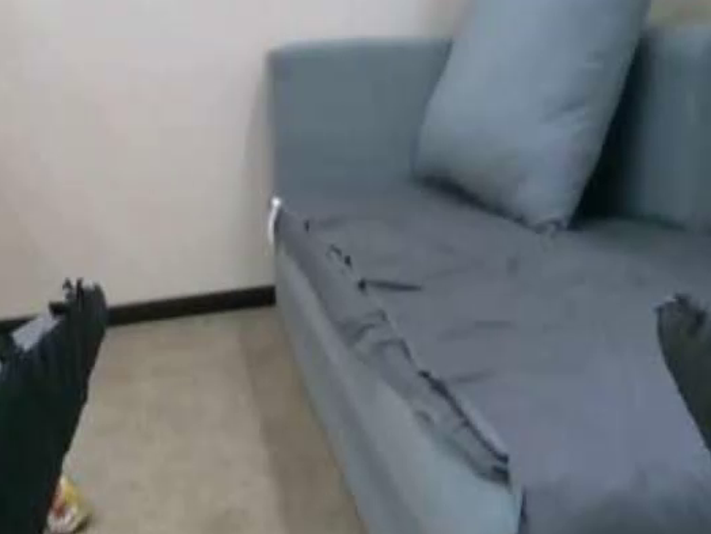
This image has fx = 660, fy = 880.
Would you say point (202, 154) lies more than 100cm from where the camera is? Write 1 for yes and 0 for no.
1
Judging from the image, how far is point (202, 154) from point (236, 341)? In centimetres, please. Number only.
42
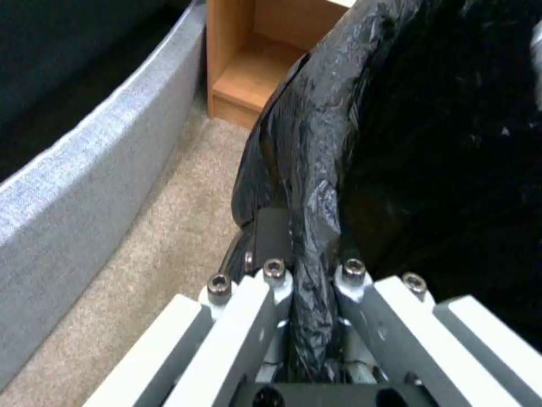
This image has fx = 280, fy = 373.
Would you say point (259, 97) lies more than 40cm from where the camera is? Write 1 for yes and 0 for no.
1
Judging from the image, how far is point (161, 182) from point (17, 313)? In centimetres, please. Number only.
30
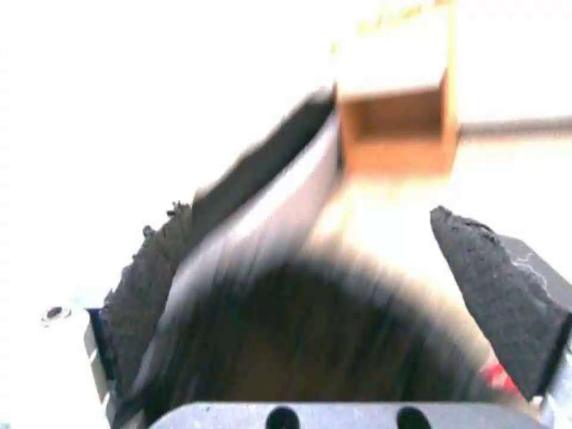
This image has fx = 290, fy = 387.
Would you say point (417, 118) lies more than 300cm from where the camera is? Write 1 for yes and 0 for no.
0
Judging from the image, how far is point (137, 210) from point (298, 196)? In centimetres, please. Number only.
55
